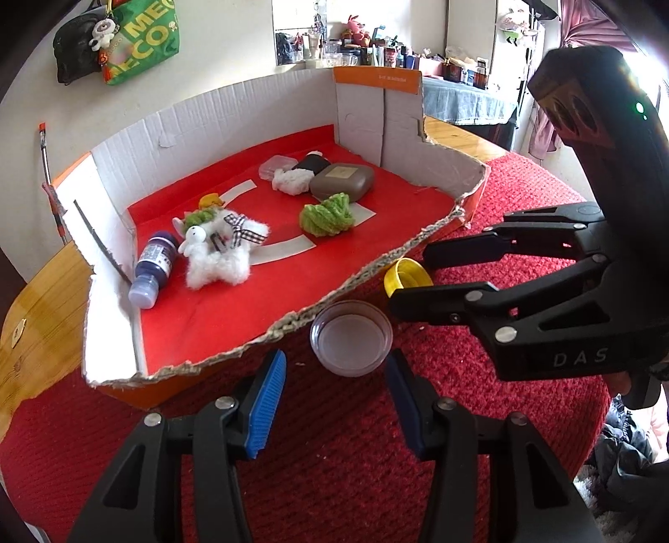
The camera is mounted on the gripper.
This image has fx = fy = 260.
Operator: How far is the blue bottle at (153, 270) from me, looking through this camera? Roughly is fine.
Robot: About 14 cm from the camera.
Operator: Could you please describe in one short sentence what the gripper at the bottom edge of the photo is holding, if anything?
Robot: The gripper at the bottom edge is open and is not holding anything.
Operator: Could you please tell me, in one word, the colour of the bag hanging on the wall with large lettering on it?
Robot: Green
Operator: Find the depth of the cardboard box at (234, 125). Roughly is fine.
Robot: 21 cm from the camera.
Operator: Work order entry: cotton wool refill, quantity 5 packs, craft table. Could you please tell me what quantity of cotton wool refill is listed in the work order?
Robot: 5 packs
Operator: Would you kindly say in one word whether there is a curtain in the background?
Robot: Yes
